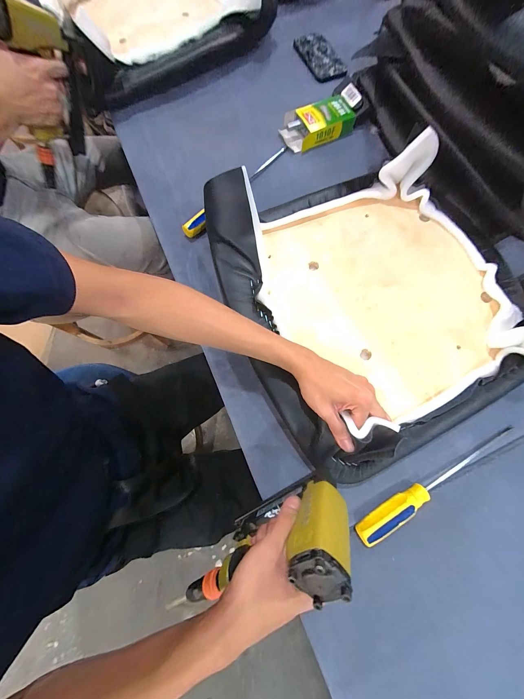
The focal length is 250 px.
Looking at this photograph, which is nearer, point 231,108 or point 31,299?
point 31,299

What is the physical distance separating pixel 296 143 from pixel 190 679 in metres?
0.831

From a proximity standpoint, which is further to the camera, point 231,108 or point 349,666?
point 231,108

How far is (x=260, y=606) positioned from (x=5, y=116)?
0.795m

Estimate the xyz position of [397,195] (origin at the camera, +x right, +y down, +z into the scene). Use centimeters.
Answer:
(24.7, -28.0, 45.4)

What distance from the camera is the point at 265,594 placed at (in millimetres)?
224

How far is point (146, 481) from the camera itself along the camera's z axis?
0.418 m

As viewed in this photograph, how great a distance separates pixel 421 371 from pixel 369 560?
0.277 metres

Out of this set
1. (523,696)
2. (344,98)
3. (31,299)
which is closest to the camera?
(31,299)

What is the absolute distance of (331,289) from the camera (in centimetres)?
41.9

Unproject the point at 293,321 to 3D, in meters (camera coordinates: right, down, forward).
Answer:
(0.052, -0.045, 0.411)

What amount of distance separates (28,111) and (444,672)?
104.5 cm

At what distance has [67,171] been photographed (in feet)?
2.314

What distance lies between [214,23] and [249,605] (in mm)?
1078

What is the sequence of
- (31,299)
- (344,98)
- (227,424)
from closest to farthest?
(31,299), (344,98), (227,424)

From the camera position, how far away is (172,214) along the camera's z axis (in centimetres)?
49.1

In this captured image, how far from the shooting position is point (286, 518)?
26.3 cm

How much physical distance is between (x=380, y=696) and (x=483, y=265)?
617 millimetres

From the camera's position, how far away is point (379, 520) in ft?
1.126

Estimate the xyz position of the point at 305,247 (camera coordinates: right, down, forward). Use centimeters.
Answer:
(7.5, -17.7, 43.3)

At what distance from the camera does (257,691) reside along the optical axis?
37.03 inches

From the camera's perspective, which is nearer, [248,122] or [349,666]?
[349,666]

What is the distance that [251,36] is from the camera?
62.3 cm
